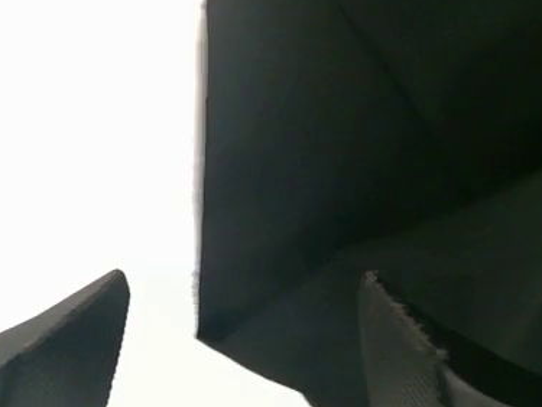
The spot at pixel (146, 394) and the shorts near (451, 82) differ in depth, and the closer of them is the shorts near (451, 82).
In this image, the spot at pixel (515, 342) is behind the spot at pixel (362, 0) by roughly 1.3 inches.
The distance from the camera to the spot at pixel (68, 222) is 7.5 inches.
